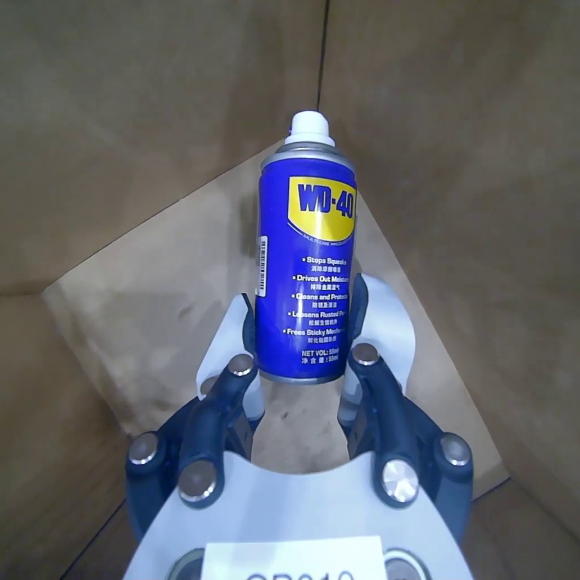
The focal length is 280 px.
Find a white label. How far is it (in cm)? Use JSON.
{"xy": [354, 558], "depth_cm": 4.9}
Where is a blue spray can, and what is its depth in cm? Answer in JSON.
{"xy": [306, 208], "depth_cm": 10.0}
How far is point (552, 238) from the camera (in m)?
0.084
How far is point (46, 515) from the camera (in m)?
0.113
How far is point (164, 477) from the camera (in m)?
0.066
